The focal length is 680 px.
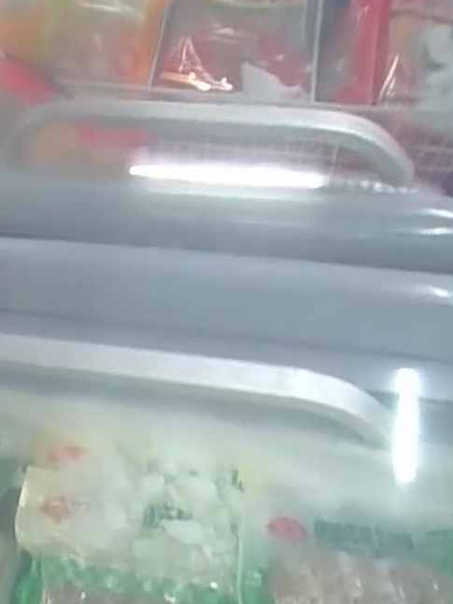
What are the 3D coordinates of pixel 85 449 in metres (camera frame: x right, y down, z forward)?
(-0.119, 0.125, 0.562)

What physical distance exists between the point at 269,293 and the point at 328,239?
0.06 m

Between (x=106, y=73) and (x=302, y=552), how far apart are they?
65.3 centimetres

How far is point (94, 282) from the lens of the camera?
453mm

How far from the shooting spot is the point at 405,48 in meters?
0.97

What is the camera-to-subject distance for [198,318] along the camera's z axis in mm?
449

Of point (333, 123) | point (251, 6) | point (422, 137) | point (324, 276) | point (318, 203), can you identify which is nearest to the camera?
point (324, 276)

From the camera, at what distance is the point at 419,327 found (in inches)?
17.61

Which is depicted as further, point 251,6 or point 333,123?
point 251,6

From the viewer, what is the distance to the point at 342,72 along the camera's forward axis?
0.97 meters

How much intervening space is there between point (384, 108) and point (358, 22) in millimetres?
151

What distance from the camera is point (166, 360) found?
411mm

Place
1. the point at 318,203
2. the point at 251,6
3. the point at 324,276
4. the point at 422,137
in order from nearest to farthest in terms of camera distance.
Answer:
1. the point at 324,276
2. the point at 318,203
3. the point at 422,137
4. the point at 251,6

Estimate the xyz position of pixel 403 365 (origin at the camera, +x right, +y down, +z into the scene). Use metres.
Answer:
(0.114, 0.043, 0.461)

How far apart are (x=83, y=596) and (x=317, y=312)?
0.29 metres

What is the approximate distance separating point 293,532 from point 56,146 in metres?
0.37

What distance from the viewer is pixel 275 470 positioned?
564 mm

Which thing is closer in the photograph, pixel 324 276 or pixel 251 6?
pixel 324 276

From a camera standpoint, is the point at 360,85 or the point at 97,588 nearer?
the point at 97,588

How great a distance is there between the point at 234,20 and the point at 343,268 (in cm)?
62.5

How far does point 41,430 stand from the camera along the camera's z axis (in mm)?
557

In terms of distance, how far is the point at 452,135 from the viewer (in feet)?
3.03

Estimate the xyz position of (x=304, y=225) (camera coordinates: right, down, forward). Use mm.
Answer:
(51, -49, 482)
